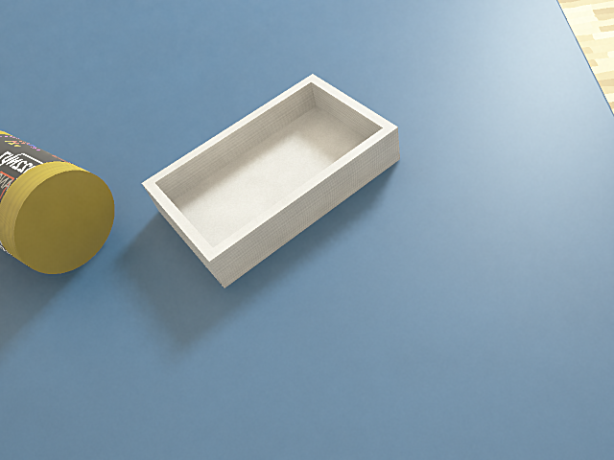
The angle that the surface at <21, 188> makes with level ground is 9°.
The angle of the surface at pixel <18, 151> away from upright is 62°.
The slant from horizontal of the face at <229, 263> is 90°.
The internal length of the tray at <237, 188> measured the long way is 109 mm.
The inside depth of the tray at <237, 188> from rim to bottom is 18 mm.
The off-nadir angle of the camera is 40°.
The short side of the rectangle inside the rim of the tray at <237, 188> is 62 mm.
